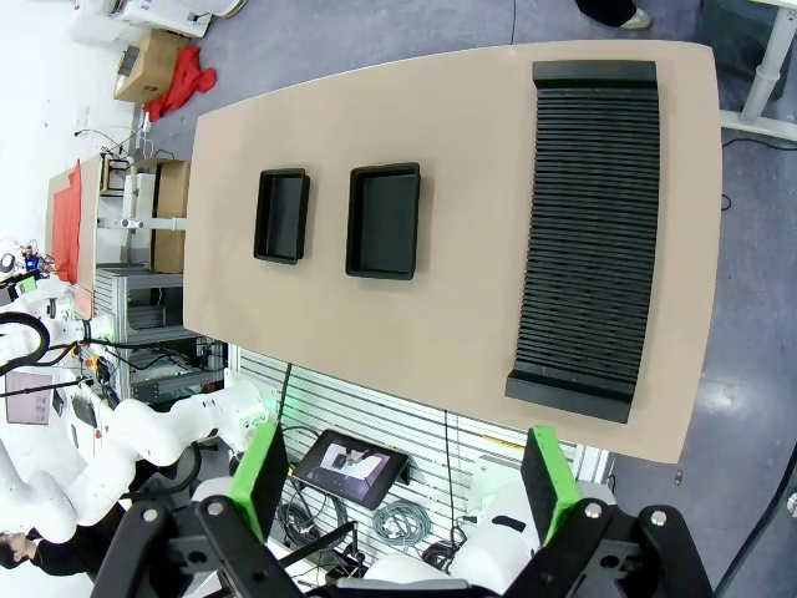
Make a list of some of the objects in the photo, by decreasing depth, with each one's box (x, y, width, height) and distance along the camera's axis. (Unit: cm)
red cloth: [144, 46, 73, 76], 241.8 cm
cardboard box: [115, 30, 74, 75], 238.3 cm
cardboard box: [136, 158, 55, 116], 210.7 cm
red cloth: [51, 161, 31, 123], 184.2 cm
coiled gray cable: [372, 500, 60, 47], 95.3 cm
tablet screen: [294, 430, 114, 80], 92.3 cm
black plastic tray: [254, 168, 56, 96], 89.8 cm
black plastic tray: [346, 163, 75, 117], 75.8 cm
black ribbed rack: [506, 61, 154, 361], 56.3 cm

